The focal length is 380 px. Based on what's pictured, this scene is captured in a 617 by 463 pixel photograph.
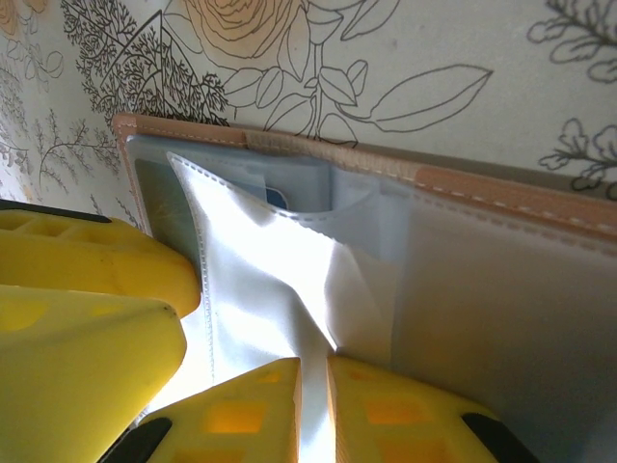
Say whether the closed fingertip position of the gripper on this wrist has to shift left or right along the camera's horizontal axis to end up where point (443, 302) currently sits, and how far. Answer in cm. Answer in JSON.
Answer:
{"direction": "right", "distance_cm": 2.2}

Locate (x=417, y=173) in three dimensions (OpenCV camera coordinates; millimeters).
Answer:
(18, -10, 63)

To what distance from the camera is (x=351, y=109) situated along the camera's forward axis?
0.226 ft

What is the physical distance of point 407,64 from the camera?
0.059 meters

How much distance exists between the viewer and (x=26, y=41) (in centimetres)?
15.4

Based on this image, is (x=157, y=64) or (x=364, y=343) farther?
(x=157, y=64)

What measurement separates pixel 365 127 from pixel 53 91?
0.153m

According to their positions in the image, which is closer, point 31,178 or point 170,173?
point 170,173

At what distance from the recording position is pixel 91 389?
67 mm

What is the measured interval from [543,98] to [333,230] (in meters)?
0.039

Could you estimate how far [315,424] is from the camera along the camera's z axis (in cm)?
10.4

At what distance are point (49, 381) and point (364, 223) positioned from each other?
0.195ft

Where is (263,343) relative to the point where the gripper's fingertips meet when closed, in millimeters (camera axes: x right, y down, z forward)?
(-14, -5, 10)

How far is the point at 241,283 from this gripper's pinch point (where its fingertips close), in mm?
29

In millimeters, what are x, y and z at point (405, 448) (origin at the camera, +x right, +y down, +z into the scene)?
(15, 34, 58)

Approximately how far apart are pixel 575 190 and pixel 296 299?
0.057m

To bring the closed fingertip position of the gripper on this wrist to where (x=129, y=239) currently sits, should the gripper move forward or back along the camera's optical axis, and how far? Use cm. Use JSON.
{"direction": "forward", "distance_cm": 1.8}

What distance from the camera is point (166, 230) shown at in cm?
11.9

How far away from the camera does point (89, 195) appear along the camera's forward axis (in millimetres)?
177

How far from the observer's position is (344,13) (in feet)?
0.206

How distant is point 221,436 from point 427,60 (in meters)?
0.067

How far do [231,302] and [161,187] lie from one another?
0.040 m

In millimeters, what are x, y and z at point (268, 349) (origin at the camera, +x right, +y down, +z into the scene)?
(-12, 33, 103)

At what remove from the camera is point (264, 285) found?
91 mm

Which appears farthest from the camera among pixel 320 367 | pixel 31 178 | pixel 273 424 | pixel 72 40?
pixel 31 178

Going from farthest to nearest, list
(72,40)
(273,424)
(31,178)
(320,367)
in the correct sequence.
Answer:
(31,178) > (72,40) > (320,367) > (273,424)

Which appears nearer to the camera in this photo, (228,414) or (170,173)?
(228,414)
